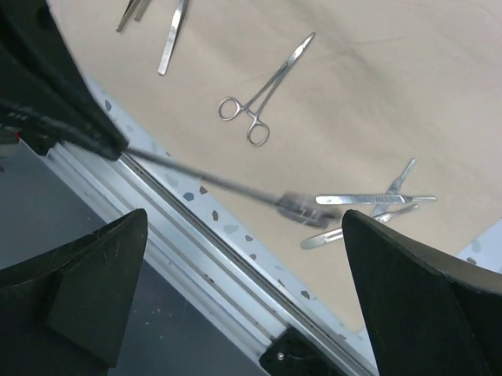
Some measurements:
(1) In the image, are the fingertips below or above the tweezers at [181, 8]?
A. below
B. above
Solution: A.
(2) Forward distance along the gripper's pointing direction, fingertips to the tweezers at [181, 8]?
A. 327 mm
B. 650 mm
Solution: A.
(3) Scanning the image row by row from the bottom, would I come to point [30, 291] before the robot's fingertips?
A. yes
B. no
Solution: A.
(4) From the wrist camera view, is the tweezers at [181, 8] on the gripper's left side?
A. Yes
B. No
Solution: A.
